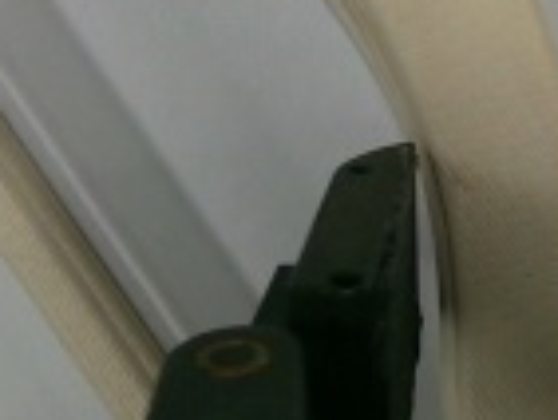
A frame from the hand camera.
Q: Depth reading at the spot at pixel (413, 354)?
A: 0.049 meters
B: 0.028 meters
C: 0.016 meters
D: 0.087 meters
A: D: 0.087 meters
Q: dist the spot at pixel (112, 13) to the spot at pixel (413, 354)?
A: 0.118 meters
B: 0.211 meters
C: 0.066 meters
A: C: 0.066 meters
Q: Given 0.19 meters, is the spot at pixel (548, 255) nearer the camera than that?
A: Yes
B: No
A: A: Yes
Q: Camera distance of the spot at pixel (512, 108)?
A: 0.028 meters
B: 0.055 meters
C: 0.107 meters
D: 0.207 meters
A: C: 0.107 meters
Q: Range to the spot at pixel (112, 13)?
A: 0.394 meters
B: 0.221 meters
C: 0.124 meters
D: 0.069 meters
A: C: 0.124 meters
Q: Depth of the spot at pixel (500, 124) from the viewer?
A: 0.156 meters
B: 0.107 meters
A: B: 0.107 meters
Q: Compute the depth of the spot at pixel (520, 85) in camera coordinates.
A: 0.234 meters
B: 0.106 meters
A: B: 0.106 meters
